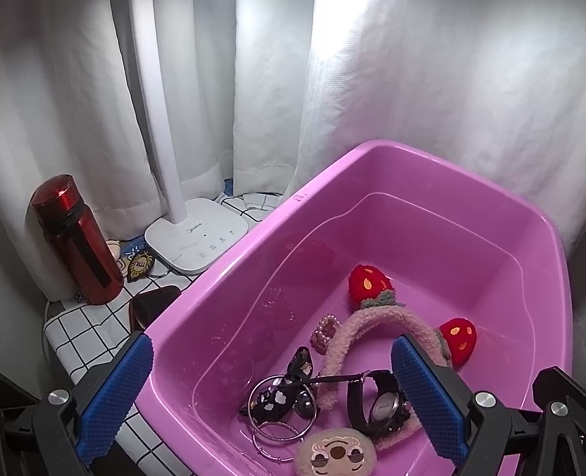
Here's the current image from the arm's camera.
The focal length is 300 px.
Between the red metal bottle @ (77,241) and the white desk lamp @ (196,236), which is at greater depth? It would be the white desk lamp.
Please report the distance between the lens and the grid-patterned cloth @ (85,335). Around 31.9cm.
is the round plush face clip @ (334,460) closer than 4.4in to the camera no
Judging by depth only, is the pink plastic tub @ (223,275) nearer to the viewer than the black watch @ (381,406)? yes
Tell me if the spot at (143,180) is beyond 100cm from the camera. no
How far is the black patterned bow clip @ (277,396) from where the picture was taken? I'd estimate 27.0cm.
